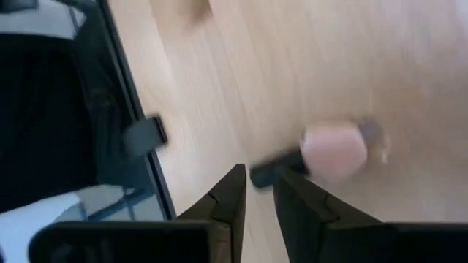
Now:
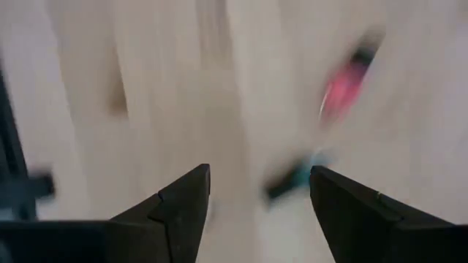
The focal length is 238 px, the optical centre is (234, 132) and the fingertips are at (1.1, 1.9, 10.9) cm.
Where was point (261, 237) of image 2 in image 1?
out of view
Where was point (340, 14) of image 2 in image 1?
out of view
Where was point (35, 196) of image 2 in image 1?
[154, 144]
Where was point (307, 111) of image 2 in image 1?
out of view
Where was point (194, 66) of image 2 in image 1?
out of view
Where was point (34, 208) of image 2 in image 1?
[156, 157]
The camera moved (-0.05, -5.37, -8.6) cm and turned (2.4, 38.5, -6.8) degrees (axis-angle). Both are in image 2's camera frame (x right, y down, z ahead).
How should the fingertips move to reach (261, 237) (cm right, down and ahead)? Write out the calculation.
Same point in image 1: out of view, so can't triangulate
Estimated depth ≈ 20.4 cm
Right of the camera = (x - centre x) × depth / focal length = (261 - 234) × 20.4 / 238 = 2.3 cm
Down from the camera = (y - centre y) × depth / focal length = (237 - 132) × 20.4 / 238 = 9.0 cm
From the fingertips = (right, down, depth) - fingertips = (2.3, 9.0, 20.4) - (1.1, 1.9, 10.9) = (1.2, 7.1, 9.5) cm
Between the fingers? no
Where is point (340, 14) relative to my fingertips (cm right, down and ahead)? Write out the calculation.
Same point in image 1: out of view, so can't triangulate
Estimated depth ≈ 18.9 cm
Right of the camera ≈ 8.5 cm
Down from the camera ≈ -9.5 cm
From the fingertips = (right, down, depth) - fingertips = (8.5, -9.5, 18.9) - (1.1, 1.9, 10.9) = (7.4, -11.4, 8.0) cm
Between the fingers? no
